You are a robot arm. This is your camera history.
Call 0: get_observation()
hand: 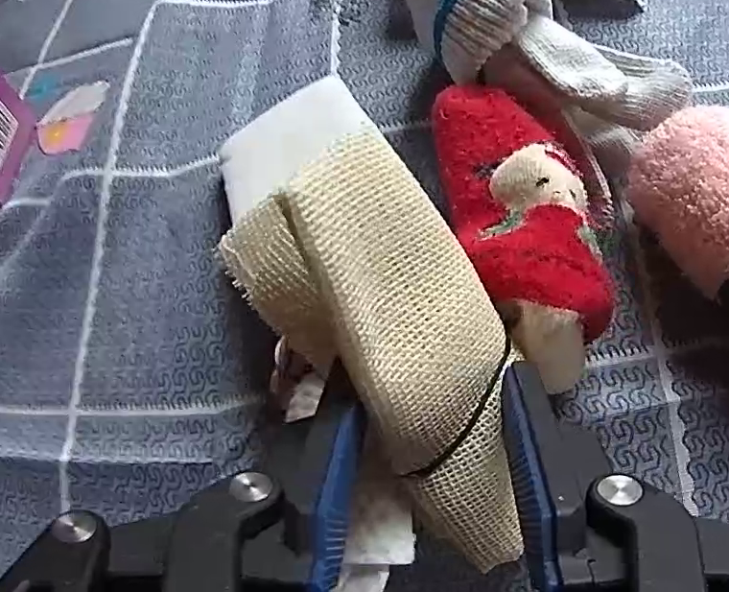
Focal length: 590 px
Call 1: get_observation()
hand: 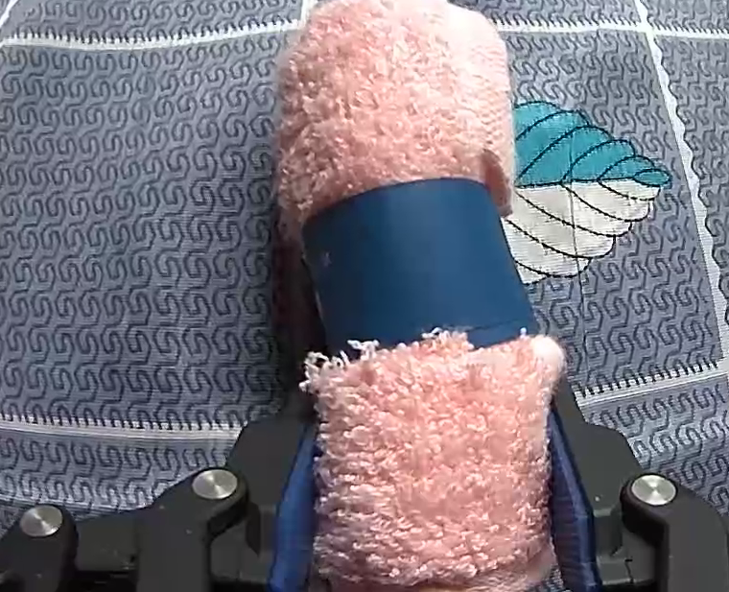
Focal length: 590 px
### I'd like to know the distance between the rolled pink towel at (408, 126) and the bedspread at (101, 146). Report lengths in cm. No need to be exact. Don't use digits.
Nine centimetres

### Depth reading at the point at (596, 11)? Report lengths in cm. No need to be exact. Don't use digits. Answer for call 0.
Twenty-three centimetres

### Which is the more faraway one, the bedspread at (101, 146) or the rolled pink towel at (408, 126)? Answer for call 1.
The bedspread

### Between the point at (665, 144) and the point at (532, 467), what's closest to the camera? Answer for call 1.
The point at (532, 467)

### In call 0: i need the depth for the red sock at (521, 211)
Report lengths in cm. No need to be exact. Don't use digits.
Fourteen centimetres

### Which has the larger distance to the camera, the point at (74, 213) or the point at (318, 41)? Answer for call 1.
The point at (74, 213)

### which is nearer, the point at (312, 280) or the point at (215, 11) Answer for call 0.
The point at (312, 280)

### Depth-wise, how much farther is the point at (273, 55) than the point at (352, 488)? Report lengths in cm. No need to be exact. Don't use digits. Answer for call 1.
Six centimetres

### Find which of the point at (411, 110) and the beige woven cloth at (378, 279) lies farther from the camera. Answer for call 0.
The point at (411, 110)

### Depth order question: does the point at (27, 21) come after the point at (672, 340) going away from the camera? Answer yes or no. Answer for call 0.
Yes

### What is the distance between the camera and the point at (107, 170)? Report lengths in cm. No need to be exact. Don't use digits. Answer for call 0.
Twenty-four centimetres

